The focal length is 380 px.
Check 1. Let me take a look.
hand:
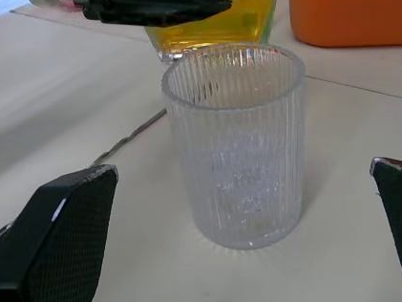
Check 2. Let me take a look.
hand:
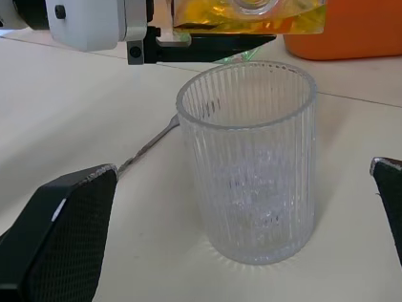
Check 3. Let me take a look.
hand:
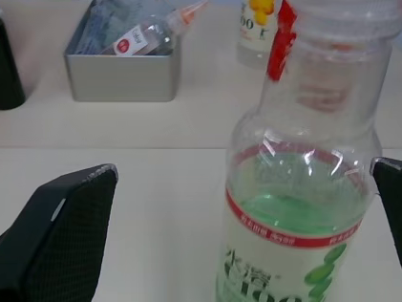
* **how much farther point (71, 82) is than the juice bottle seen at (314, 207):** 23.8cm
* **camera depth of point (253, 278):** 17.2cm
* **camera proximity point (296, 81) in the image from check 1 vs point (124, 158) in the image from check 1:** point (296, 81) in the image from check 1
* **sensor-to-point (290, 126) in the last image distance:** 13.8cm
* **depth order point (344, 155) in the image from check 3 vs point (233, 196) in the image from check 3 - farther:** point (233, 196) in the image from check 3
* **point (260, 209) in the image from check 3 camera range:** 14.9cm
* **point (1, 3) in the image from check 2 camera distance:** 17.4cm
